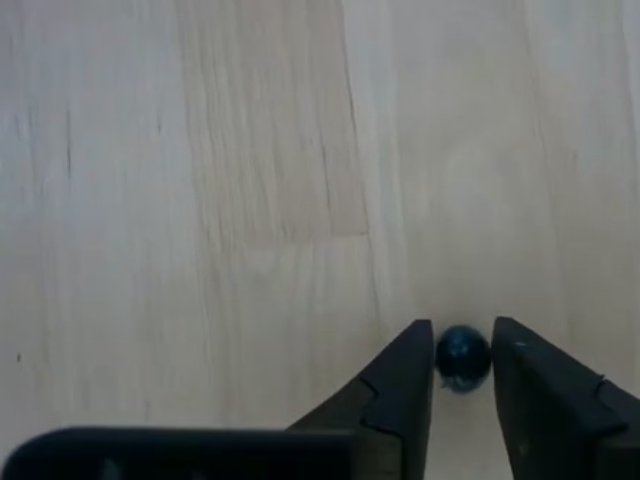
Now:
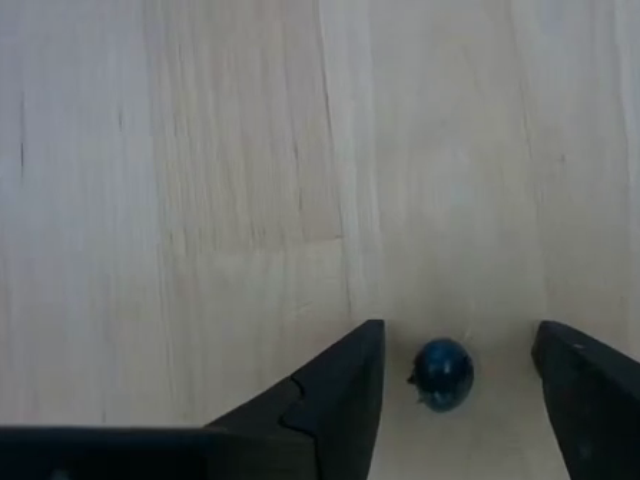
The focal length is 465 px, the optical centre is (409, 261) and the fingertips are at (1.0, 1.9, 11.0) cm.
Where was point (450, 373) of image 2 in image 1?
[469, 358]
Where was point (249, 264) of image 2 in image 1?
[280, 259]
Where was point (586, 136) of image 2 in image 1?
[597, 135]
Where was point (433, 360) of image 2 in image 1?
[452, 346]
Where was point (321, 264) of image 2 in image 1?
[348, 259]
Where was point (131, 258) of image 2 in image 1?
[170, 255]
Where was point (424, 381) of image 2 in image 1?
[445, 366]
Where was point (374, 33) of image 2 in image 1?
[394, 38]
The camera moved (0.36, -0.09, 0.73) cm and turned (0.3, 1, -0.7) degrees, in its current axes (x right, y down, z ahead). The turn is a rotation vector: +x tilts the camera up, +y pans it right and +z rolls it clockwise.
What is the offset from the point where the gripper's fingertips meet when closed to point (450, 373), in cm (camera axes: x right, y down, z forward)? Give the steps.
Match in image 1: (469, 358)
Lens distortion: small
With the camera's turn undone = (469, 358) rotated by (-0.3, -1, 0.7) degrees = (460, 361)
Disparity in y = 361 - 373 = -12 px
Pixels from centre = 361 - 261 = 100 px
Depth = (focal length * move down - pixels from centre * move ahead) / disparity = (465 * (-0.09) - 100 * 0.73) / (-12) = (-41.85 - 73) / (-12) = -114.85 / (-12) = 9.6 cm
Right of the camera = (x - centre x) * depth / focal length = (450 - 409) * 9.6 / 465 = 0.8 cm
Down from the camera = (y - centre y) * depth / focal length = (373 - 261) * 9.6 / 465 = 2.3 cm
From the fingertips = (right, down, depth) - fingertips = (0.8, 2.3, 9.6) - (1.0, 1.9, 11.0) = (-0.2, 0.4, -1.4) cm
Between the fingers? yes
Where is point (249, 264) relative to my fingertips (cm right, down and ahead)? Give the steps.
Match in image 1: (280, 259)
Lens distortion: small
With the camera's turn undone = (280, 259) rotated by (-0.3, -1, 0.7) degrees = (271, 260)
Disparity in x = 271 - 249 = 22 px
Pixels from centre = 271 - 409 = -138 px
Depth = (focal length * move right - pixels from centre * move ahead) / disparity = (465 * 0.36 - (-138) * 0.73) / 22 = (167.4 - (-100.74)) / 22 = 268.14 / 22 = 12.2 cm
Right of the camera = (x - centre x) * depth / focal length = (249 - 409) * 12.2 / 465 = -4.2 cm
Down from the camera = (y - centre y) * depth / focal length = (264 - 261) * 12.2 / 465 = 0.1 cm
From the fingertips = (right, down, depth) - fingertips = (-4.2, 0.1, 12.2) - (1.0, 1.9, 11.0) = (-5.2, -1.8, 1.2) cm
Between the fingers? no
